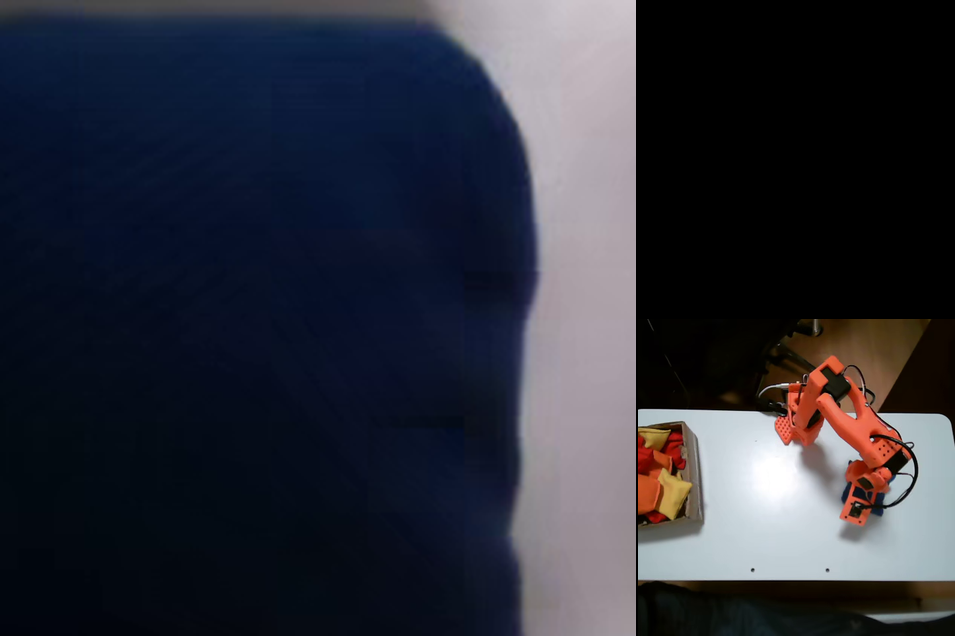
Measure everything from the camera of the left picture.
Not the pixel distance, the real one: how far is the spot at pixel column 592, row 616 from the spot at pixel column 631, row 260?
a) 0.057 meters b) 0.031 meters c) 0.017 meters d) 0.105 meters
a)
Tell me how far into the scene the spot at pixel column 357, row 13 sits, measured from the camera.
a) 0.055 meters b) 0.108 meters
b)
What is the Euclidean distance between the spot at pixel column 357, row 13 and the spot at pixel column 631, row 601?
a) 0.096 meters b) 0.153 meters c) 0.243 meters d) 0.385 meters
a)
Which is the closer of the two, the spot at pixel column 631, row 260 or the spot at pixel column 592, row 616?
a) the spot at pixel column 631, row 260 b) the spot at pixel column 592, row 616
a)
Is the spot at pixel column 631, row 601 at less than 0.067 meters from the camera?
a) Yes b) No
b)
